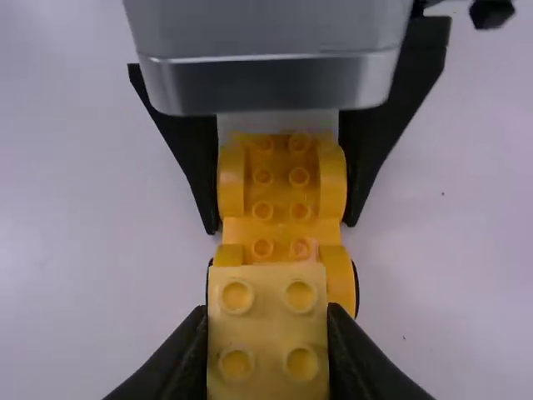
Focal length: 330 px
whats the distance gripper tips -> the pale yellow studded block
I need it in cm. Format: JSON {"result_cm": 0.7}
